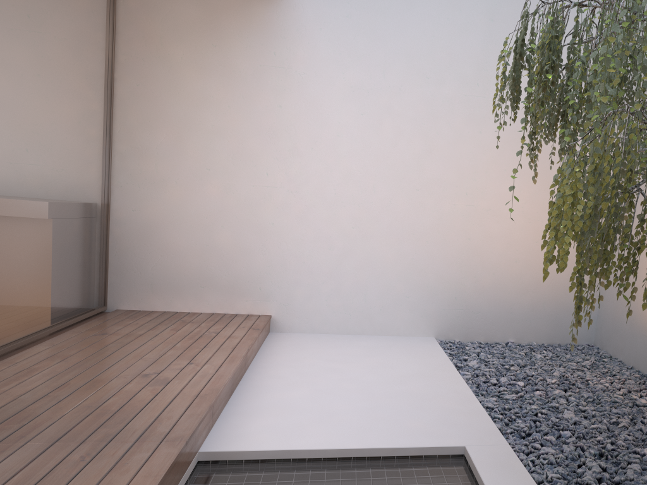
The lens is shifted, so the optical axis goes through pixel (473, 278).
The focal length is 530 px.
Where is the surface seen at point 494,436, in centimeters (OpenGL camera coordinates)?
(12, -75, -254)

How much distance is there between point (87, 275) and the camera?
140 inches

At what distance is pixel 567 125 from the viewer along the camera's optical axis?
242 cm

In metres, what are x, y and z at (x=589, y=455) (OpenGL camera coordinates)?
(0.56, -0.83, -2.49)

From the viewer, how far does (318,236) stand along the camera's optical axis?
4.16 m

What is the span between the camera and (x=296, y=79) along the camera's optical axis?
3970 mm

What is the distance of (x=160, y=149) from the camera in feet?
12.5

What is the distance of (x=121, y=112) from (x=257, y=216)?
3.73 ft

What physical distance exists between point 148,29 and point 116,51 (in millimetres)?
264

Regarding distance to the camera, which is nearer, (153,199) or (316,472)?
(316,472)

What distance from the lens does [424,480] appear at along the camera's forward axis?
7.06ft

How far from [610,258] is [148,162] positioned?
3523 mm

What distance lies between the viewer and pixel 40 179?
9.57ft

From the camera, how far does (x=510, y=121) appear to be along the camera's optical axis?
4.39m

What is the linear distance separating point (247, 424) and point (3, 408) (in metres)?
0.89

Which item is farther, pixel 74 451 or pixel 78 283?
pixel 78 283

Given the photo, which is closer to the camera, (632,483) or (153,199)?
(632,483)

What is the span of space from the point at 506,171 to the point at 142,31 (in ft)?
9.26

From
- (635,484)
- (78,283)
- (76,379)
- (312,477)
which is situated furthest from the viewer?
(78,283)

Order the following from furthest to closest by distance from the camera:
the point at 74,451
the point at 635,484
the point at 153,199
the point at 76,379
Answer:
1. the point at 153,199
2. the point at 76,379
3. the point at 635,484
4. the point at 74,451

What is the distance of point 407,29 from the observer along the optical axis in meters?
4.11

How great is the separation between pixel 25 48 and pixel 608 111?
2943 millimetres

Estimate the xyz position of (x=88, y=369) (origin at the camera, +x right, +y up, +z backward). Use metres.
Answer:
(-1.85, -0.44, -2.57)
